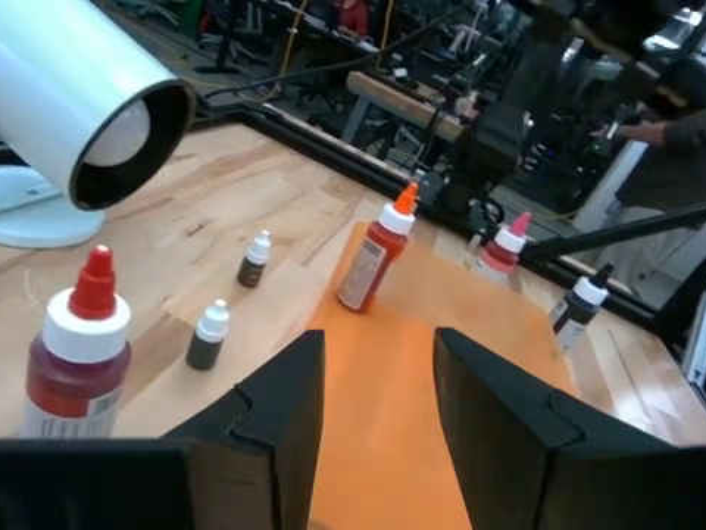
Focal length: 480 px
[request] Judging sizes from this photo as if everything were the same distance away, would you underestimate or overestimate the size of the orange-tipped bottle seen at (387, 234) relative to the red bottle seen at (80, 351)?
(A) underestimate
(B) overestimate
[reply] A
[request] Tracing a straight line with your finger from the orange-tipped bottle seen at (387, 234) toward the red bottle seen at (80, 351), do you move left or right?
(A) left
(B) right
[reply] A
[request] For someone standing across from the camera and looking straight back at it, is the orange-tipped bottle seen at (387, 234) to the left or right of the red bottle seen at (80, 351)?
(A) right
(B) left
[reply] B
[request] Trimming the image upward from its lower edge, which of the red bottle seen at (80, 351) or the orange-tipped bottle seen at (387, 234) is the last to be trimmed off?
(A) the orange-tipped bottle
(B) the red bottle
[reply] A
